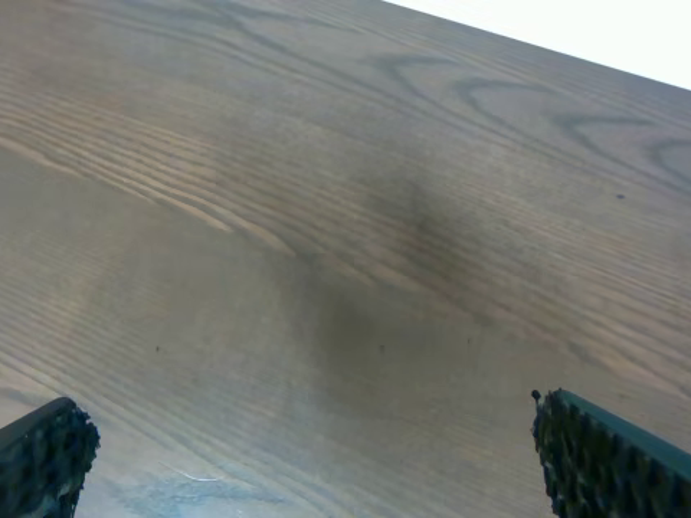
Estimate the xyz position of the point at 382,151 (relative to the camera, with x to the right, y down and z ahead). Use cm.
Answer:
(3.5, -10.6, 46.4)

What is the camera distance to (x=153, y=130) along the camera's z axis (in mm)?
449

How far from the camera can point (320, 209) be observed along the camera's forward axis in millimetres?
431

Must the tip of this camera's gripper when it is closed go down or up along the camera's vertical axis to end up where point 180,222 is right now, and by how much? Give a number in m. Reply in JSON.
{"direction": "up", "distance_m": 0.067}

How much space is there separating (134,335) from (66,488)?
0.998 ft

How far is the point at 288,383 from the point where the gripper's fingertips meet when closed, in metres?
0.280

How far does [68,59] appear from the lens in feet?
1.564

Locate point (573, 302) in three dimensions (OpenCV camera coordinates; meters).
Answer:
(0.196, 0.038, 0.418)

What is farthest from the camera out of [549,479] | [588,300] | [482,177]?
[482,177]

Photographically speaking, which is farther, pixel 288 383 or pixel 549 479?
pixel 288 383

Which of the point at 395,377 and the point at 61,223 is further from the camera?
the point at 61,223

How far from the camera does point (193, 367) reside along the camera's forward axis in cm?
36.2

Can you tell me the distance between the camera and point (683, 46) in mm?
502

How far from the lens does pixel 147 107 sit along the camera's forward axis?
1.511 ft

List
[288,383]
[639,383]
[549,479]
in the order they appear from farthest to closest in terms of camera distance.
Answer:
[639,383] > [288,383] > [549,479]

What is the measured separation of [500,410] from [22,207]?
0.447 m

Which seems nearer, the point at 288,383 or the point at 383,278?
the point at 288,383

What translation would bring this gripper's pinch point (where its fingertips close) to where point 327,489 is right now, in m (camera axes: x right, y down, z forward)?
(-0.006, 0.134, 0.242)

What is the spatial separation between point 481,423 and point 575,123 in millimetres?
328

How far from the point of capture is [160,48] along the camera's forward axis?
494mm

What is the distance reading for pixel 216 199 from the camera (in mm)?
424

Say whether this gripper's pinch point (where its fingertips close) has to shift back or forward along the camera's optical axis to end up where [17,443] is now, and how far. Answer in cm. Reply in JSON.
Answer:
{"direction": "back", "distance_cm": 2.4}

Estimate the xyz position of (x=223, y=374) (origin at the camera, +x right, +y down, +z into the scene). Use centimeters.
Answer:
(-9.6, 9.1, 36.2)

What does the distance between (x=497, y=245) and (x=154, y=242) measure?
1.006 feet

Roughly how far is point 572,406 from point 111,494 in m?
0.342

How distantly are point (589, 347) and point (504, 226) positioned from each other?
125 millimetres

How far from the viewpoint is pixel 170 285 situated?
386mm
